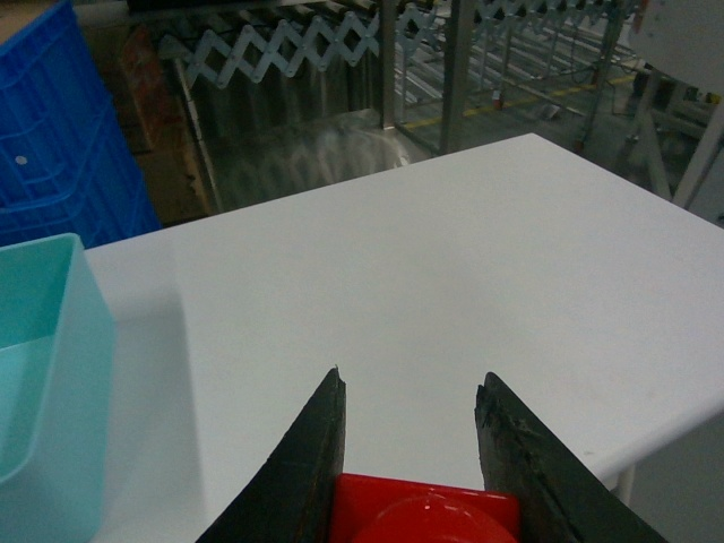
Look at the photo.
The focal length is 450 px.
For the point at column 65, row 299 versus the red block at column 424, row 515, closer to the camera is the red block at column 424, row 515.
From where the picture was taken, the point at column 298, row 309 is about 46.8 centimetres away.
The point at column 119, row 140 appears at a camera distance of 85.3 centimetres.
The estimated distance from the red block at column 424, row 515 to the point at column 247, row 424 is 32.6 centimetres.
